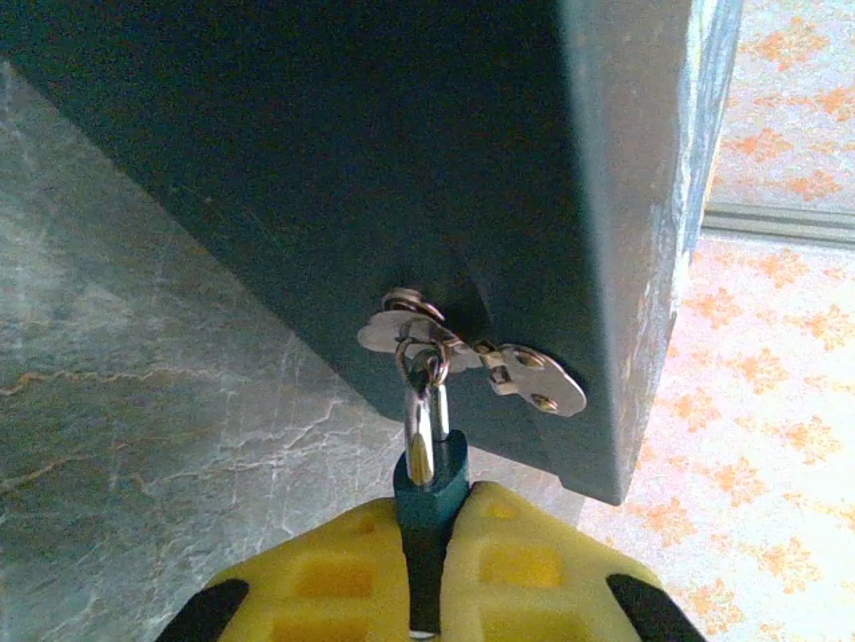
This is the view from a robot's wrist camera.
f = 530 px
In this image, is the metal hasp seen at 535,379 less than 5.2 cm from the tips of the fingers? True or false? true
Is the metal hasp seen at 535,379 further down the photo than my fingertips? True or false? False.
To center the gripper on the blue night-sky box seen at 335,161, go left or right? Confirmed: left.
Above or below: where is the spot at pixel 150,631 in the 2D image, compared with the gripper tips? In the 2D image, the spot at pixel 150,631 is below the gripper tips.
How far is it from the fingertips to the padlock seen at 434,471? 1.8 cm, roughly.
